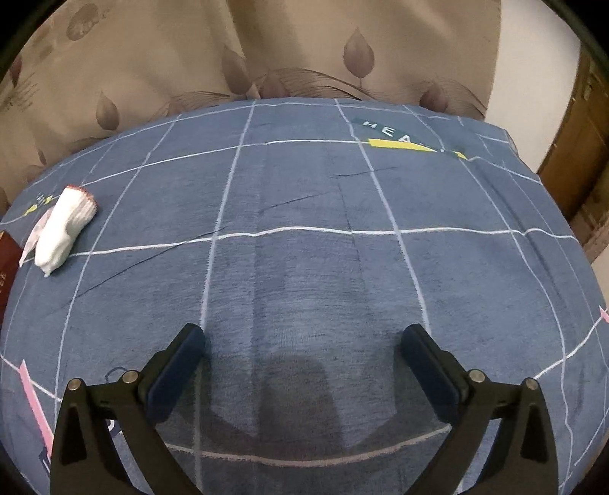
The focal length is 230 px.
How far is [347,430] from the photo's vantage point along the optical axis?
0.268 feet

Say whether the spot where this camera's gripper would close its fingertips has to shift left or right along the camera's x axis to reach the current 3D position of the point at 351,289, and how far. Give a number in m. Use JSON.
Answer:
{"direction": "right", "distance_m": 0.025}

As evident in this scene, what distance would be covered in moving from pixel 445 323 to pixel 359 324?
0.053 meters

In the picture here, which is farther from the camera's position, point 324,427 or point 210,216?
point 210,216

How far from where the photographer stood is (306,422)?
85mm

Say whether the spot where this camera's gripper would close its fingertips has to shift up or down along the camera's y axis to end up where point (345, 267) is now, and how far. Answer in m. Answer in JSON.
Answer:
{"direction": "up", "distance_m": 0.032}

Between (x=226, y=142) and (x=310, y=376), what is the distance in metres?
0.233

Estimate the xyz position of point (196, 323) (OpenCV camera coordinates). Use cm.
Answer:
(-5.6, 3.4, 11.1)

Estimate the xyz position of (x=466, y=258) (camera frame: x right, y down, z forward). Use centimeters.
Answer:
(11.6, 0.0, 13.8)

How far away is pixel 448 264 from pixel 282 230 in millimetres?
113

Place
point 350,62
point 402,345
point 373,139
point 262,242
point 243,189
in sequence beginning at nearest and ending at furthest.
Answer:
point 402,345, point 262,242, point 243,189, point 373,139, point 350,62

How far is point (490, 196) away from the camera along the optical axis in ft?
0.598

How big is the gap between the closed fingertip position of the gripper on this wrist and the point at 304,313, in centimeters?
1.6

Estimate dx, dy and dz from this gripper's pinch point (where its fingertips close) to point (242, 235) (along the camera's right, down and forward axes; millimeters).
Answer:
(-40, -51, 17)

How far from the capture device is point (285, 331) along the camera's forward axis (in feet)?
0.364

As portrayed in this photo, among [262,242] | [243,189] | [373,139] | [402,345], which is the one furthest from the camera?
[373,139]

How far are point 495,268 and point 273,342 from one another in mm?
163

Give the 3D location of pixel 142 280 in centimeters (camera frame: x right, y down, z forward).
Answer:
(-10.4, 1.4, 12.6)

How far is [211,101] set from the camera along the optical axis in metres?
0.298

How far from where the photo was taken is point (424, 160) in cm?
20.8

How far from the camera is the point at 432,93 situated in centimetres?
29.2

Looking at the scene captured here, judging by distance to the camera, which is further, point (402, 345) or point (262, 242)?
point (262, 242)

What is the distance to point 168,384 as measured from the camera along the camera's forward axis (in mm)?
66

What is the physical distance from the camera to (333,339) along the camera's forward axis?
0.357 ft

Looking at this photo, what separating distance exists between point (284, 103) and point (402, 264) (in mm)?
288

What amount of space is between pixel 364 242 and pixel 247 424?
121mm

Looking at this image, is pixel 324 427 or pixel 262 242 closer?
pixel 324 427
